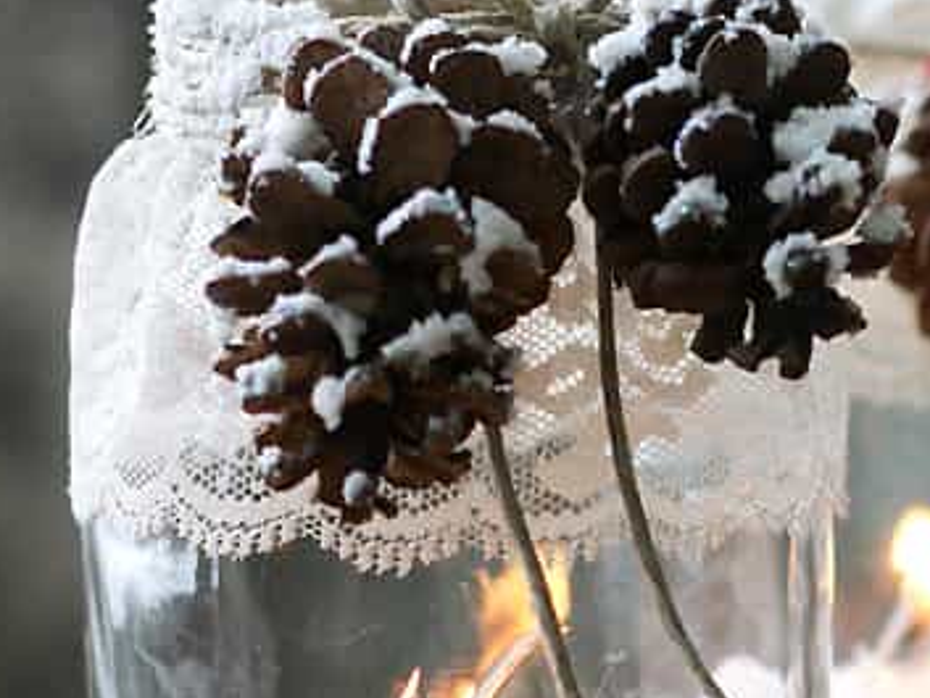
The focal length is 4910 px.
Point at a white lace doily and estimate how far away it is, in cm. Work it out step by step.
Location: (198, 420)
Edges: (96, 183), (799, 522)
Apparent size = sqrt((799 - 96)^2 + (522 - 183)^2) = 780 px
Actual size: about 9.1 cm
Distance = focal length * actual size / apparent size = 4910 * 9.1 / 780 = 57.3 cm
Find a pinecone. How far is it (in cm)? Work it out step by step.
Location: (391, 256)
Edges: (328, 504), (449, 25)
Apparent size = sqrt((449 - 328)^2 + (504 - 25)^2) = 494 px
Actual size: about 5.5 cm
Distance = focal length * actual size / apparent size = 4910 * 5.5 / 494 = 54.7 cm
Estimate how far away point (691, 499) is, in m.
0.588
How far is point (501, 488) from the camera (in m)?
0.565
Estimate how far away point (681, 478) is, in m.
0.586
